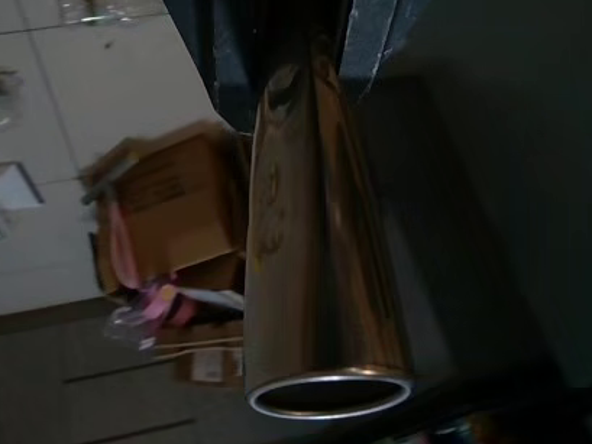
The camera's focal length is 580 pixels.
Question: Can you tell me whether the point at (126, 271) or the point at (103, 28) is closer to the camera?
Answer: The point at (103, 28).

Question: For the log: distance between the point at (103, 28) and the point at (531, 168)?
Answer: Approx. 80.7 cm.

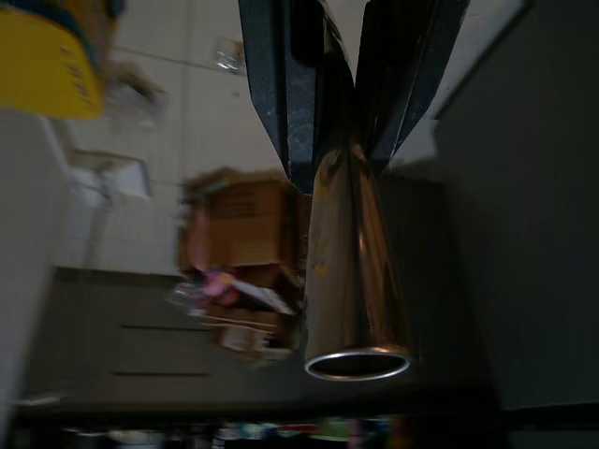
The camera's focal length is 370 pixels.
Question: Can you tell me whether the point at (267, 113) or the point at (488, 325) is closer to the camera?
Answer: The point at (267, 113).

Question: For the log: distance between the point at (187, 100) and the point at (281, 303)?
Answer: Approx. 71.8 cm.

